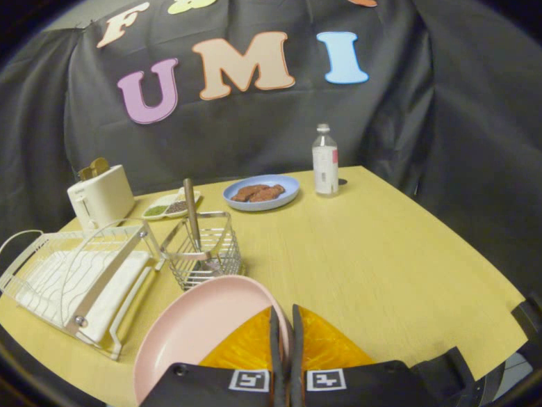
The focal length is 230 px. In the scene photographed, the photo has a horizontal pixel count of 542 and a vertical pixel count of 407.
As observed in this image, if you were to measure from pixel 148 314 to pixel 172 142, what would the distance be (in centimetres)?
75.2

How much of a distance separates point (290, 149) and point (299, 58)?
0.423 metres

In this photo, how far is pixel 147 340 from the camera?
0.169 metres

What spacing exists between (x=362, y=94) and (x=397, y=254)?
71.9 cm

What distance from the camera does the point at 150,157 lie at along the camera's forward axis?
852 mm

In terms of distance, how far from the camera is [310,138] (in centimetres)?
82.7

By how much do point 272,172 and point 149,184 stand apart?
54.4 centimetres

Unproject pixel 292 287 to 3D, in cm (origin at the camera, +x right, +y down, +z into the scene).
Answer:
(3.1, 14.2, 31.4)

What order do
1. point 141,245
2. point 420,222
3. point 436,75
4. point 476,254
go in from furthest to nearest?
point 436,75, point 141,245, point 420,222, point 476,254

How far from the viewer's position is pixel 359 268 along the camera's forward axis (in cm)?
32.4

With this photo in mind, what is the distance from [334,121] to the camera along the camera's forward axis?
0.788 m

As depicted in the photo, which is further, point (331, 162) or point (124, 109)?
point (124, 109)

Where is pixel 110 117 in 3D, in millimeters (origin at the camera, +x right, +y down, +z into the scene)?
(-715, -453, 751)

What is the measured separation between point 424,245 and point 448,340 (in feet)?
0.701

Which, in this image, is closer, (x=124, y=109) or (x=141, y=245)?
(x=141, y=245)

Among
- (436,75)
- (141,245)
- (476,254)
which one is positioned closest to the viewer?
(476,254)

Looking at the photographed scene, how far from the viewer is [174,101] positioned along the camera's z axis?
75.2 cm

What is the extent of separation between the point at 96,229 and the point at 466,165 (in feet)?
4.228

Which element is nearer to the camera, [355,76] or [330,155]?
[330,155]

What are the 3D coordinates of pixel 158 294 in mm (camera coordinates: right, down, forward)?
(-195, 172, 325)

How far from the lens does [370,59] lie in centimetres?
66.7

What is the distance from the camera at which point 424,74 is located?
65.2 centimetres

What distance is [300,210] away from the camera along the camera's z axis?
21.09 inches
